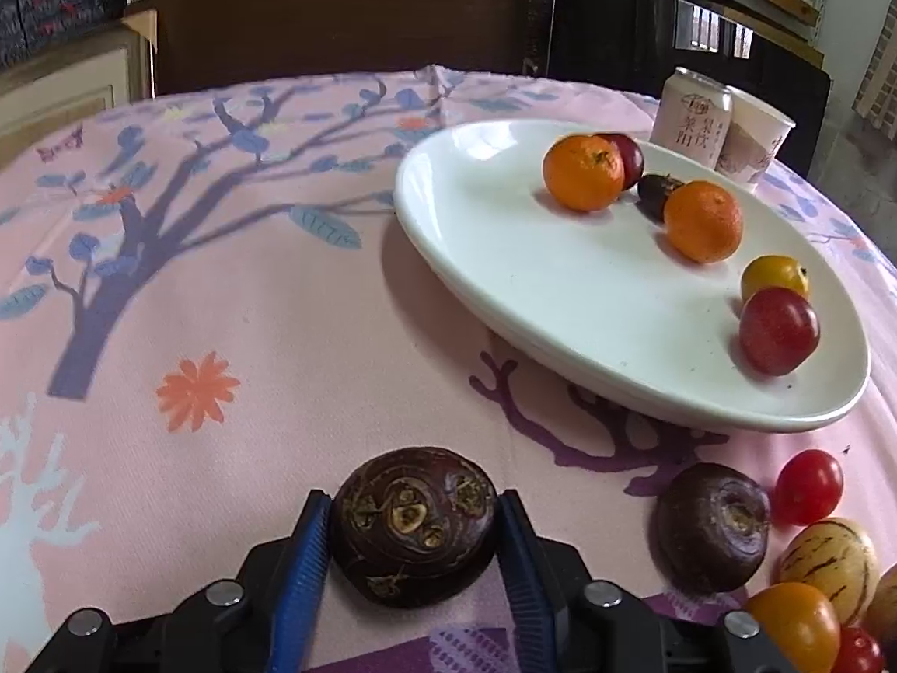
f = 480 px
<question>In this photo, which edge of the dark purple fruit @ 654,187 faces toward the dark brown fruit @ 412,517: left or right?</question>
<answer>left</answer>
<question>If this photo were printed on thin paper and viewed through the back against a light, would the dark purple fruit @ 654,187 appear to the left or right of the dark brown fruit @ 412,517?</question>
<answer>left</answer>
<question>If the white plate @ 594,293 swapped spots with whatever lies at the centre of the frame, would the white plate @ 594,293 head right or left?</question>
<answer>left</answer>
